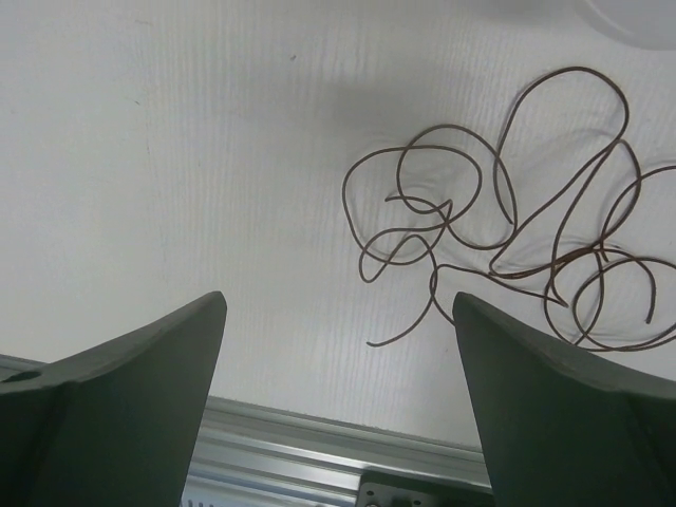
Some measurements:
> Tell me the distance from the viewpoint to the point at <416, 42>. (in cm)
20.8 cm
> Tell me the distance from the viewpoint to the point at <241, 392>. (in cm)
33.0 cm
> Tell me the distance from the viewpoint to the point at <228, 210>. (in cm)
26.3 cm
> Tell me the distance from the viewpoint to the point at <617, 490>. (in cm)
6.6 cm
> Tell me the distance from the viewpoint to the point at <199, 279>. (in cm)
28.8 cm
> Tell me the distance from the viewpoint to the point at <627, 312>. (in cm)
25.4 cm
